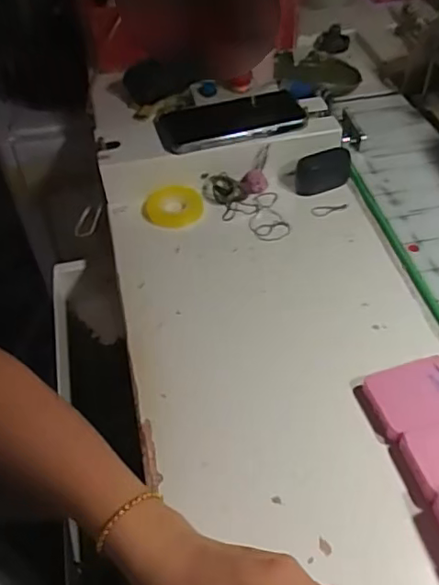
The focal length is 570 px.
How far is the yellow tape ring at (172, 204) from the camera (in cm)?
58.9
